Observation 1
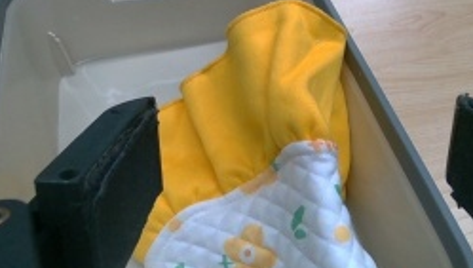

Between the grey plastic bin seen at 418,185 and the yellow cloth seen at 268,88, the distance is 0.082 metres.
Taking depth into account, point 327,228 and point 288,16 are 0.104 metres apart.
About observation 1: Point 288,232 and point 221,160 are 0.058 metres apart.
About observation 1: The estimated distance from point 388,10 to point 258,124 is 0.240 metres.
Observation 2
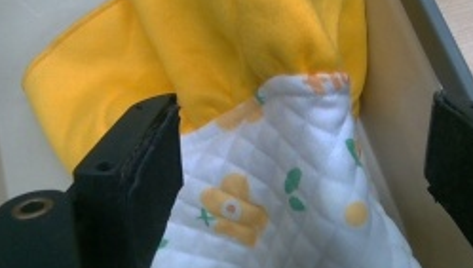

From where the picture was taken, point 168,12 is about 0.163 metres away.
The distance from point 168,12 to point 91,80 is 0.049 metres.
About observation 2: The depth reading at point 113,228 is 0.072 metres.
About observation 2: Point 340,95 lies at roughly 0.116 metres from the camera.
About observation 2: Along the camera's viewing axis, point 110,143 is 0.080 metres out.
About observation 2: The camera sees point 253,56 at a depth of 0.122 metres.
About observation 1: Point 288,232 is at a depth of 0.193 metres.
